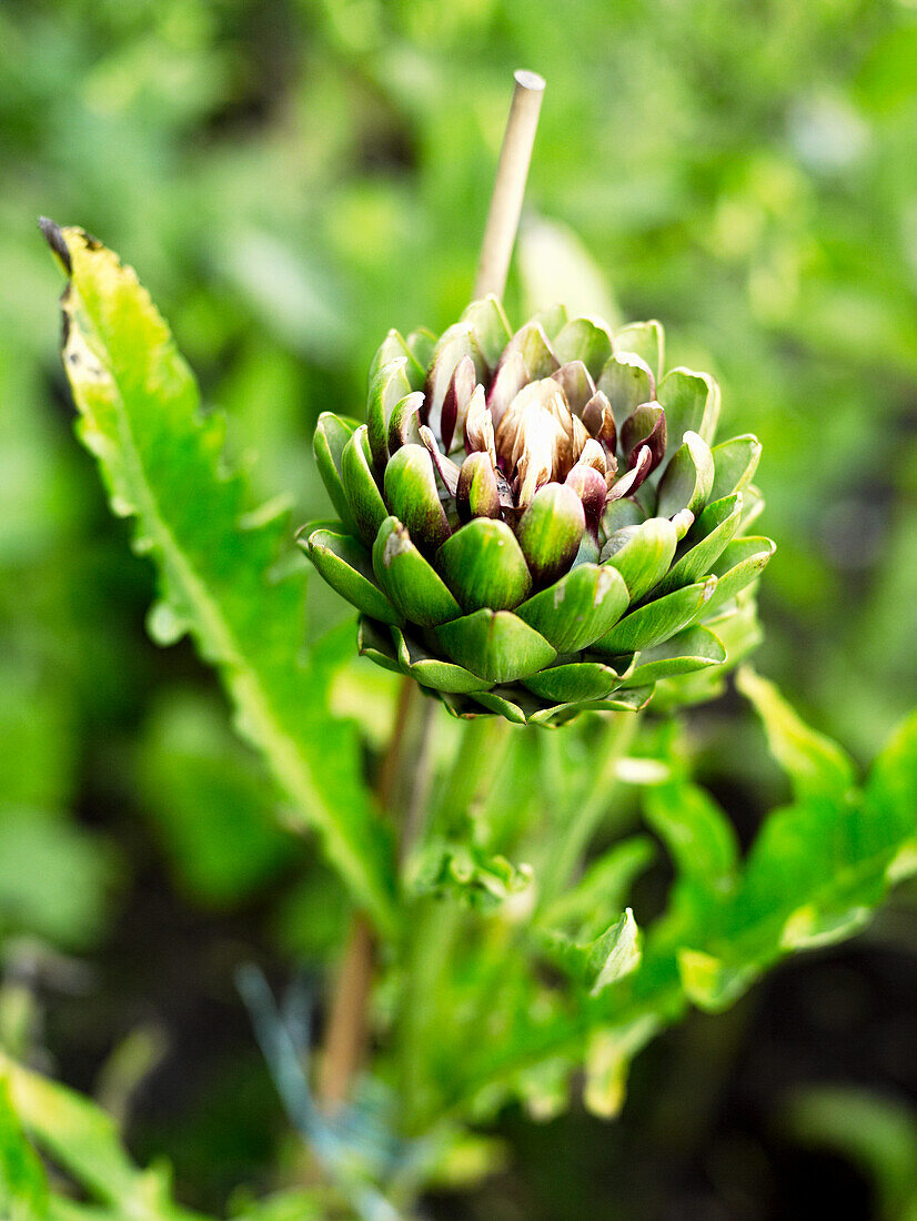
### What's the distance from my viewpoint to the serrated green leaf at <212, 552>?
about 14.2 inches

